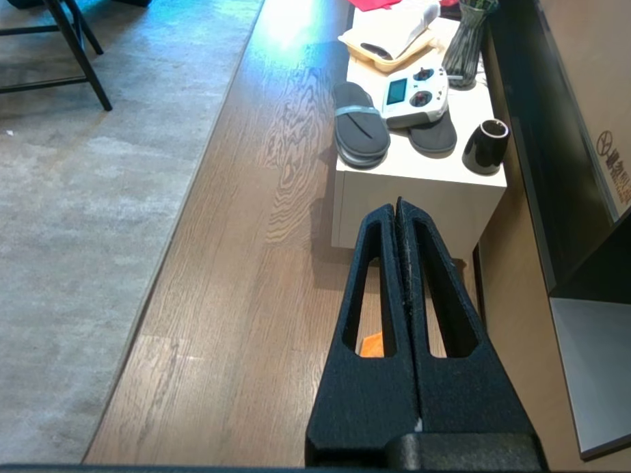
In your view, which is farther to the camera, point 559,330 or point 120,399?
point 120,399

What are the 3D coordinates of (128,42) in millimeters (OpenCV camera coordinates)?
(-784, -821, 1919)

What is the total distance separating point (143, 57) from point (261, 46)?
0.483m

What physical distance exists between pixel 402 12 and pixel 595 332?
0.985 m

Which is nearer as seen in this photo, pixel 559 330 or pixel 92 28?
pixel 559 330

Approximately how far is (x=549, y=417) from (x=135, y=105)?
1.640m

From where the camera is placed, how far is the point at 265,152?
5.096ft

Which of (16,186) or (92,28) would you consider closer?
(16,186)

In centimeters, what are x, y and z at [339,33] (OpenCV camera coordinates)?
(11.2, -94.8, 203.5)

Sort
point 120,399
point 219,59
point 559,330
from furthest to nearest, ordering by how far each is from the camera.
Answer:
point 219,59, point 120,399, point 559,330

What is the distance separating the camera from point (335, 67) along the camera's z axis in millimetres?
1871

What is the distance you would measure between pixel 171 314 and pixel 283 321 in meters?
0.294

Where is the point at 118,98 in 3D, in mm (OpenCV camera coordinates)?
(-728, -518, 1705)

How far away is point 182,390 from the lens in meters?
1.082

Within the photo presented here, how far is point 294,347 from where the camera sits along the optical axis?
3.745 ft

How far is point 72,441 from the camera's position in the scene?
1.010 metres

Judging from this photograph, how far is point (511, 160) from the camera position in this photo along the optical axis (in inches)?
41.54

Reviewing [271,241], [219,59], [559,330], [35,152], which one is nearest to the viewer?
[559,330]

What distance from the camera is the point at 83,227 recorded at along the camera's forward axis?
53.25 inches

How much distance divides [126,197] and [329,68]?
3.200 ft

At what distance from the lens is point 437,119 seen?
3.262 ft

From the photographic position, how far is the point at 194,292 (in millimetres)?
1237

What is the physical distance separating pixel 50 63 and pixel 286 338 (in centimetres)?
149.4
